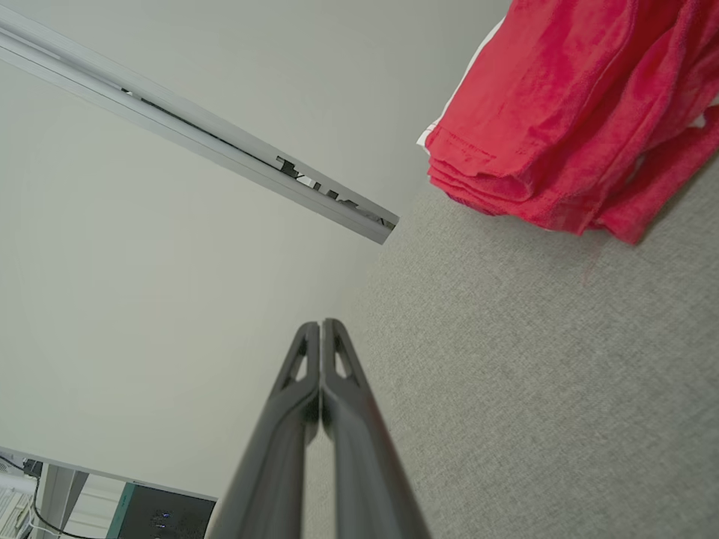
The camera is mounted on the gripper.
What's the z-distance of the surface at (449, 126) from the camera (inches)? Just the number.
10.8

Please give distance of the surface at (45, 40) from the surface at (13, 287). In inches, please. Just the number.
17.9

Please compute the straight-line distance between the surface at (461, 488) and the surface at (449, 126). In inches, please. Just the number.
9.1

